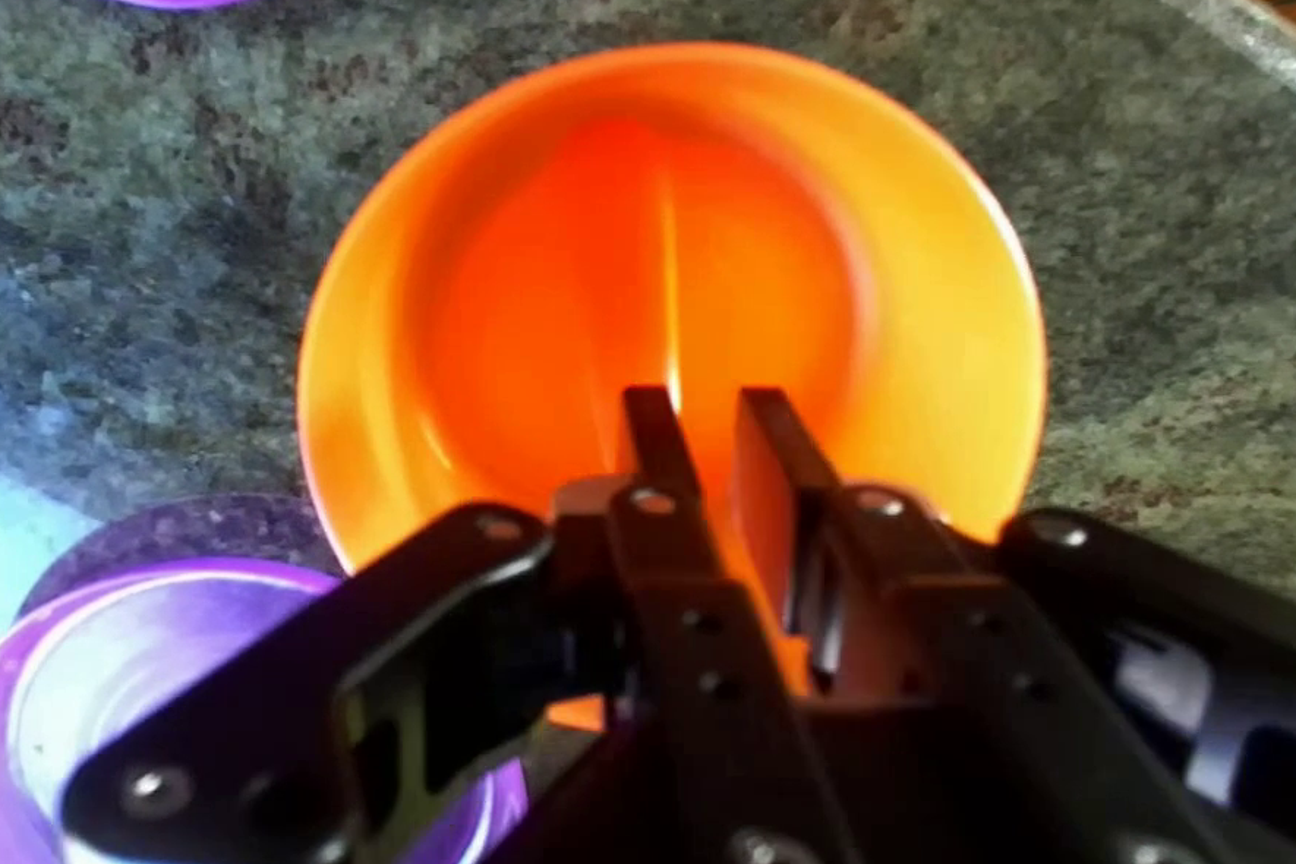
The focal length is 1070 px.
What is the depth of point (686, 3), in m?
0.27
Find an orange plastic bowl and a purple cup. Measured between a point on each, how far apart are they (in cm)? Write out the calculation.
Orange plastic bowl: pixel (689, 221), depth ≈ 20.0 cm
Purple cup: pixel (116, 646), depth ≈ 33.8 cm
Offset across the image ≈ 19.5 cm
Depth offset = 33.8 - 20.0 = 13.8 cm
Distance = sqrt(offset across the image^2 + depth offset^2) = sqrt(19.5^2 + 13.8^2) = 23.9 cm
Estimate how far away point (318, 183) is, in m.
0.29
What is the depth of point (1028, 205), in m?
0.29
